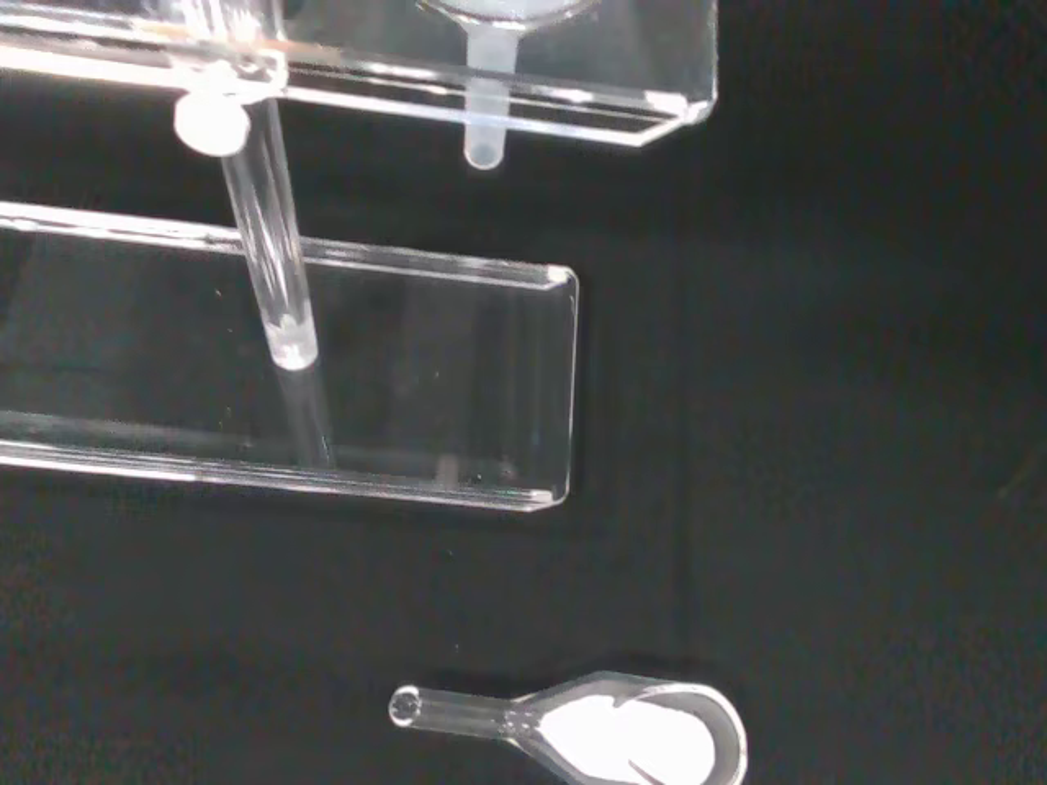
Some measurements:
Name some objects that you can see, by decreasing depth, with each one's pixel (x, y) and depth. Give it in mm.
glass weighing funnel: [257, 352]; 354 mm
glass weighing funnel: [601, 728]; 305 mm
white powder: [604, 741]; 304 mm

